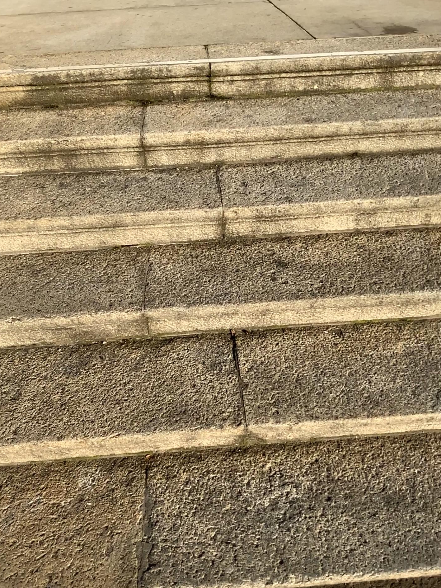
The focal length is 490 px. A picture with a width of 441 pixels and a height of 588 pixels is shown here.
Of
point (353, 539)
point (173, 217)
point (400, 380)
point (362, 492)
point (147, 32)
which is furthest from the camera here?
point (147, 32)

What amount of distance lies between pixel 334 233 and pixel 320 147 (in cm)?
33

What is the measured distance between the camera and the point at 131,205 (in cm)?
161

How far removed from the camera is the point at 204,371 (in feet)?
4.54

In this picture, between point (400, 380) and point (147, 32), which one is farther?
point (147, 32)

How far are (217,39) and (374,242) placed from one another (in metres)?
1.36

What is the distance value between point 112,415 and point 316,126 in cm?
120

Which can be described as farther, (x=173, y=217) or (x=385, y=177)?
(x=385, y=177)

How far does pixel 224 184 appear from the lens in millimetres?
1692

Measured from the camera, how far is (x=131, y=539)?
1.13 m

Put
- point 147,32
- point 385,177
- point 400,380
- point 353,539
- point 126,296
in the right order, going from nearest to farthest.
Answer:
point 353,539, point 400,380, point 126,296, point 385,177, point 147,32

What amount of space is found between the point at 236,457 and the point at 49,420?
1.61 ft

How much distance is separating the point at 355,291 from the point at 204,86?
1.04 m

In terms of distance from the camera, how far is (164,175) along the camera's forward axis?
176 cm

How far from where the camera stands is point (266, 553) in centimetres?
110

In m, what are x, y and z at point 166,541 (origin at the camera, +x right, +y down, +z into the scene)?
(-0.12, 0.56, 1.13)

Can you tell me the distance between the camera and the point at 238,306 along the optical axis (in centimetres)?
139

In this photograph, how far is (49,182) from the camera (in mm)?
1742

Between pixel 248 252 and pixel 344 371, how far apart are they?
0.49m

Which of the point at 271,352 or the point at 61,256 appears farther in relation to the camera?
the point at 61,256

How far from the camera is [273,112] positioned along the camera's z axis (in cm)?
186

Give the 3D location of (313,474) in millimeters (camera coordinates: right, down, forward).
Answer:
(237, 459, 1265)

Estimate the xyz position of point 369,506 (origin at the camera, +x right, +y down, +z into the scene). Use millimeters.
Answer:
(356, 509, 1189)
